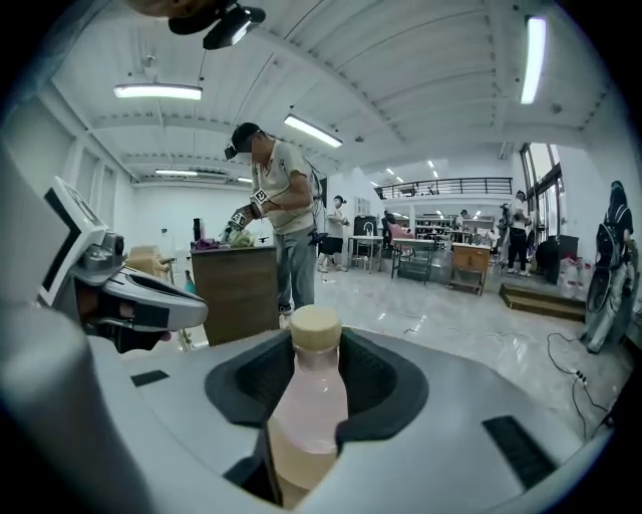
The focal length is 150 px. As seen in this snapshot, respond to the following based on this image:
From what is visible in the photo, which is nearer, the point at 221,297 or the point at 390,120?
the point at 221,297

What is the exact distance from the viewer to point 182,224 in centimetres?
385.9

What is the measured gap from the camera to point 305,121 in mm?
1881

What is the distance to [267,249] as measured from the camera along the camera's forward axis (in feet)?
2.778

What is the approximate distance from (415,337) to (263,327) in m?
1.227

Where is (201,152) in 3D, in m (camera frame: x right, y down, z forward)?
(-2.853, -2.473, 2.695)

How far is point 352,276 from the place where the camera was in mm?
2849

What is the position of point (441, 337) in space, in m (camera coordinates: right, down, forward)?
(1.073, 0.731, 1.011)

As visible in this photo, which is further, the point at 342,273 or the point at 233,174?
the point at 233,174

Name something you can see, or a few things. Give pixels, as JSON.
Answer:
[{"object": "pale pink bottle", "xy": [308, 407]}]

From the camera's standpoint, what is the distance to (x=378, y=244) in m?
3.278

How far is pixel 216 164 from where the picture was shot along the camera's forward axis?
327.0cm

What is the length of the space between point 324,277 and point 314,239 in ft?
5.904

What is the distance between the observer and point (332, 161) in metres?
3.727

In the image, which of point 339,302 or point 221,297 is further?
point 339,302

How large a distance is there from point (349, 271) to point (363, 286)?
2.964 feet

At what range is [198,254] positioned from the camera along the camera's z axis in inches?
23.81

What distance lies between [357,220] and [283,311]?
2.986m
